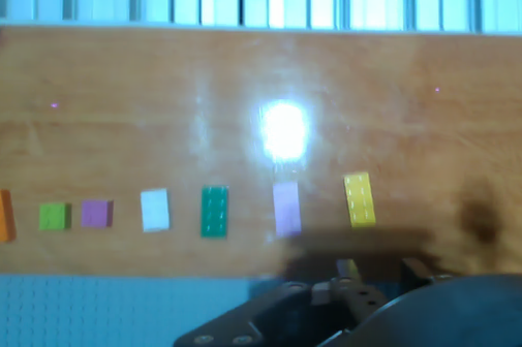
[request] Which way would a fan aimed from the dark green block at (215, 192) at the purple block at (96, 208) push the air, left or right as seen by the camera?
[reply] left
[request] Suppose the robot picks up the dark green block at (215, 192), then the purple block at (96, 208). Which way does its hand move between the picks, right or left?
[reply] left
